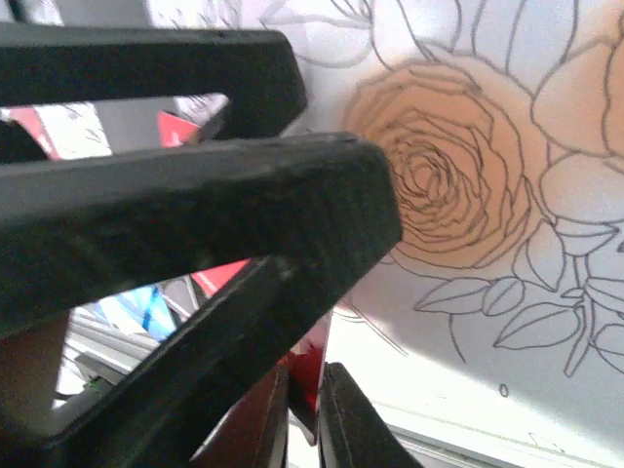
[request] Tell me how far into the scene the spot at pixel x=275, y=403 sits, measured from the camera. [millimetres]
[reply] 74 millimetres, roughly.
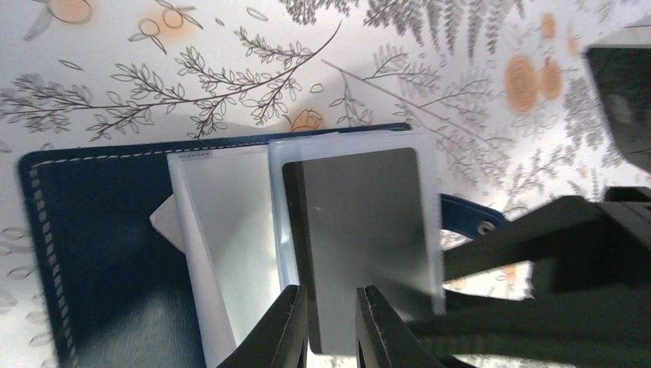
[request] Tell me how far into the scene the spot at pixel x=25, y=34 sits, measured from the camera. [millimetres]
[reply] 101 millimetres, roughly.
